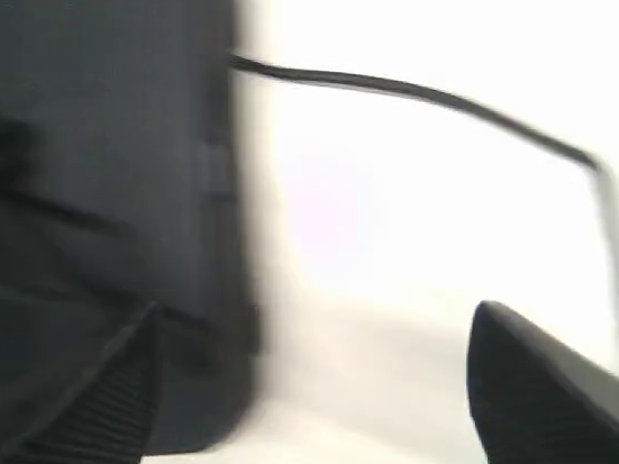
the spot at (547, 324) depth from viewpoint (centimetres) = 27
depth of the spot at (420, 147) (centimetres) = 29
dist the spot at (420, 147) to the spot at (547, 324) (centimetres) = 11
which nearer the spot at (29, 443) vs the spot at (491, 371) = spot at (29, 443)
